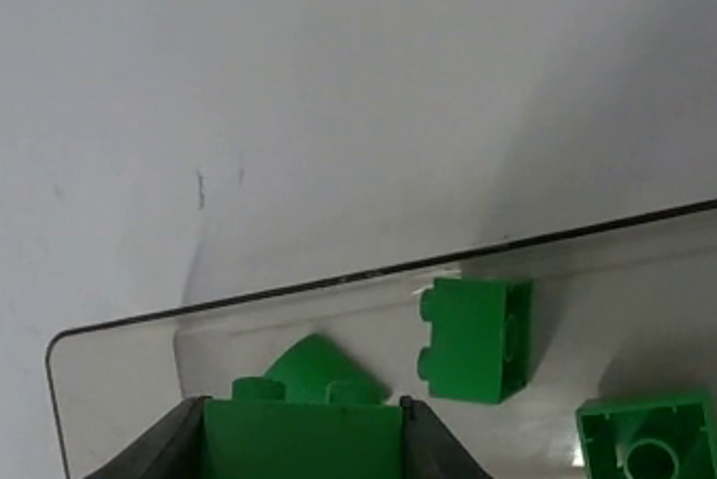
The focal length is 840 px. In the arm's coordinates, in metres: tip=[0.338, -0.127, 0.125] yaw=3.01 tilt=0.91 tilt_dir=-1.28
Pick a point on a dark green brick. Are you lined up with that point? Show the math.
Dark green brick: pixel (301, 460)
Spot straight below the gripper: (303, 422)
Gap right in the image ≈ 0.007 m
Gap up in the image ≈ -0.003 m
Image right, in the arm's axes = (cos(yaw), sin(yaw)) = (cos(3.01), sin(3.01)) = (-0.991, 0.131)
Image up, in the arm's axes = (-sin(yaw), cos(yaw)) = (-0.131, -0.991)
Move = gap right · image right + gap up · image up = 0.007 · (-0.991, 0.131) + (-0.003) · (-0.131, -0.991) = (-0.007, 0.004) m
Goal = tip + move = (0.338, -0.127) + (-0.007, 0.004) = (0.331, -0.123) m
Length of the move = √((-0.007)² + 0.004²) = 0.008 m
Lined up (within 0.02 m)? 0.008 < 0.02, so yes
